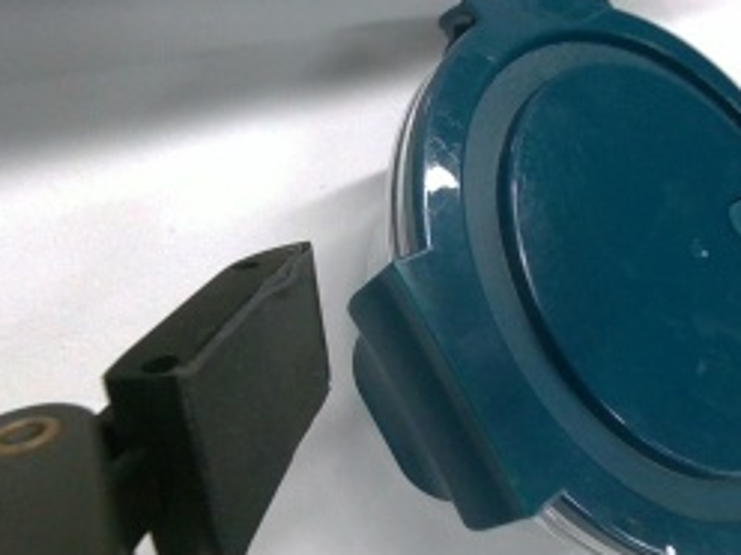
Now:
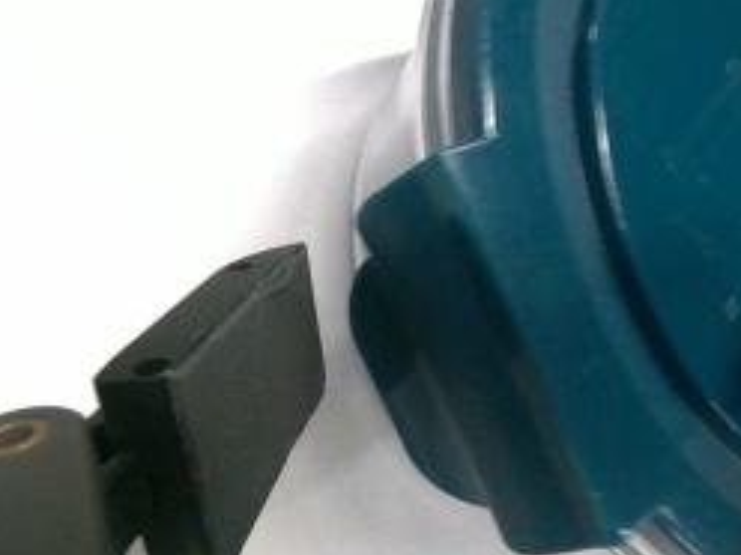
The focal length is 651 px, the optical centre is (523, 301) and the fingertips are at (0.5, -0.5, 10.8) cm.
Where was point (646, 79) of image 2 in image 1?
[563, 182]
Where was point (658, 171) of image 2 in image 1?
[567, 251]
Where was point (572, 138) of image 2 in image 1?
[496, 238]
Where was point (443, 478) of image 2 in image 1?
[424, 485]
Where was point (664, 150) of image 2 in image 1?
[573, 235]
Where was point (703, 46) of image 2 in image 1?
[616, 149]
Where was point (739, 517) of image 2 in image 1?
[645, 503]
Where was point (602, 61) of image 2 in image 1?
[524, 176]
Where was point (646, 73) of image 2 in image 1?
[563, 177]
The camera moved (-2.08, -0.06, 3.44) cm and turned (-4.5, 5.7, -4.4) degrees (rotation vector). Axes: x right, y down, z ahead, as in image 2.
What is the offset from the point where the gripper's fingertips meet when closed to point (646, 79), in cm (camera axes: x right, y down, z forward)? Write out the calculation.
Match in image 1: (563, 182)
Lens distortion: small
With the camera's turn undone = (563, 182) rotated by (4.5, -5.7, 4.4) degrees = (509, 130)
Parallax in x = 509 - 646 = -137 px
Pixels from centre = 509 - 523 = -14 px
Depth = (focal length * move right - pixels from centre * move ahead) / parallax = (651 * (-2.08) - (-14) * 3.44) / (-137) = (-1354.08 - (-48.16)) / (-137) = -1305.92 / (-137) = 9.5 cm
Right of the camera = (x - centre x) * depth / focal length = (646 - 523) * 9.5 / 651 = 1.8 cm
Down from the camera = (y - centre y) * depth / focal length = (79 - 301) * 9.5 / 651 = -3.2 cm
From the fingertips = (right, down, depth) - fingertips = (1.8, -3.2, 9.5) - (0.5, -0.5, 10.8) = (1.3, -2.7, -1.3) cm
Would the fingertips close on that exact spot? no
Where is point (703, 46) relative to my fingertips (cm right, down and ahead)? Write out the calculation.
Match in image 1: (616, 149)
Lens distortion: small
With the camera's turn undone = (616, 149) rotated by (4.5, -5.7, 4.4) degrees = (565, 101)
Parallax in x = 565 - 703 = -138 px
Pixels from centre = 565 - 523 = 42 px
Depth = (focal length * move right - pixels from centre * move ahead) / parallax = (651 * (-2.08) - 42 * 3.44) / (-138) = (-1354.08 - 144.48) / (-138) = -1498.56 / (-138) = 10.9 cm
Right of the camera = (x - centre x) * depth / focal length = (703 - 523) * 10.9 / 651 = 3.0 cm
Down from the camera = (y - centre y) * depth / focal length = (46 - 301) * 10.9 / 651 = -4.3 cm
From the fingertips = (right, down, depth) - fingertips = (3.0, -4.3, 10.9) - (0.5, -0.5, 10.8) = (2.5, -3.8, 0.1) cm
Would the fingertips close on that exact spot? no
